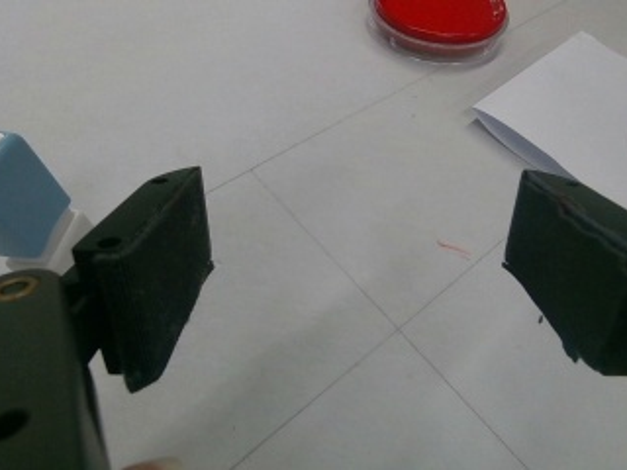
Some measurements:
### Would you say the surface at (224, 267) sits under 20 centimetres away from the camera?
Yes.

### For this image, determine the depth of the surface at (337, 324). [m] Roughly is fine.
0.15

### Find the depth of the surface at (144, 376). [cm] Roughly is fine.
8

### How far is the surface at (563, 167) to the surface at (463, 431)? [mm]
119

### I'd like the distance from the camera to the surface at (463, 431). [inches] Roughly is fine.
5

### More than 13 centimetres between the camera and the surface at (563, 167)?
Yes.

